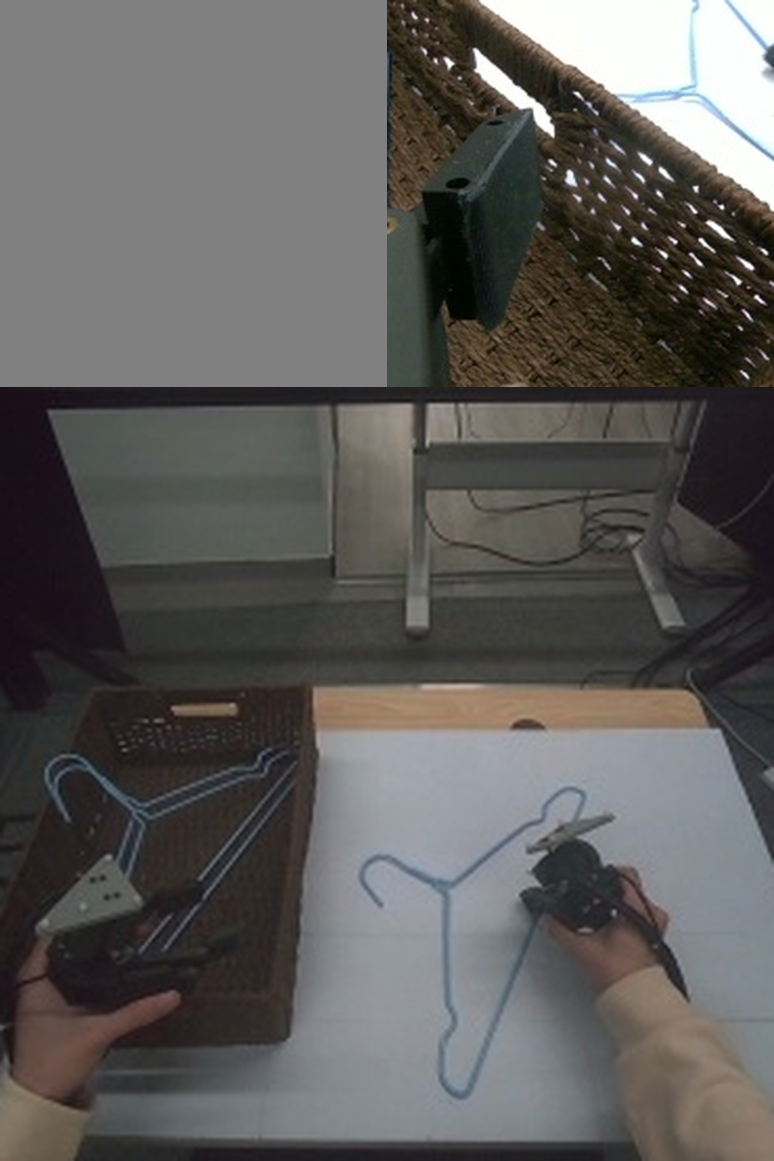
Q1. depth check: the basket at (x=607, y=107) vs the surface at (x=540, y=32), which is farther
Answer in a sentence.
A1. I'd go with the surface at (x=540, y=32).

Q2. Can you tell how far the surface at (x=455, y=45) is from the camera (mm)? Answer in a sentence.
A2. I'd estimate 260 millimeters.

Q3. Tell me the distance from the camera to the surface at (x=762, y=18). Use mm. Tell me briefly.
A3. About 441 millimeters from the camera.

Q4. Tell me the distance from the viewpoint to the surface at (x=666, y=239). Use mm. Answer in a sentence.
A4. The camera is 187 millimeters from the surface at (x=666, y=239).

